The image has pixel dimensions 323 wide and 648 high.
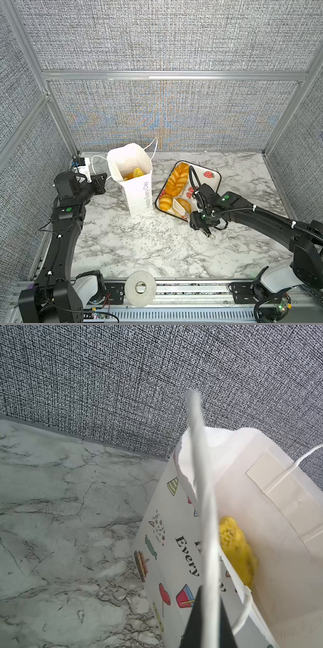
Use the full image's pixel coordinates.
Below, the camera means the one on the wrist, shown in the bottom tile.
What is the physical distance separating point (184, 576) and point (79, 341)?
1.376 ft

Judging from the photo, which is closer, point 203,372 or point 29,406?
point 203,372

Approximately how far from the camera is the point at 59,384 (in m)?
0.435

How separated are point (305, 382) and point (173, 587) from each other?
523 mm

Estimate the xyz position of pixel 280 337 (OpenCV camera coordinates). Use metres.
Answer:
(0.245, -0.292, 0.339)

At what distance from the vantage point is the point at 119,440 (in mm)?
521

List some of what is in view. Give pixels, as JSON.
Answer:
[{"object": "cord handle", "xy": [208, 522]}]

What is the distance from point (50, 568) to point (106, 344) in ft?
1.215

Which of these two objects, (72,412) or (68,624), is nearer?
(68,624)

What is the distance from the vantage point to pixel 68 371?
1.373 feet

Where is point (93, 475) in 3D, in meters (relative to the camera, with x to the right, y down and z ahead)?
(-0.134, -0.019, 0.424)

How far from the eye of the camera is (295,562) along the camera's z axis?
0.709 ft

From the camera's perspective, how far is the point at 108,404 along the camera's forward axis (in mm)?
458

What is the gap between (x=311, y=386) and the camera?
0.395 meters

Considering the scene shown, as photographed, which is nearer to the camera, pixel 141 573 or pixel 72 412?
pixel 141 573

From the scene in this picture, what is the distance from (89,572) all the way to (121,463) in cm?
23.5

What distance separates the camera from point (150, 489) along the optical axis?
44.7cm

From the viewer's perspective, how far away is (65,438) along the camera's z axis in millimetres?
466
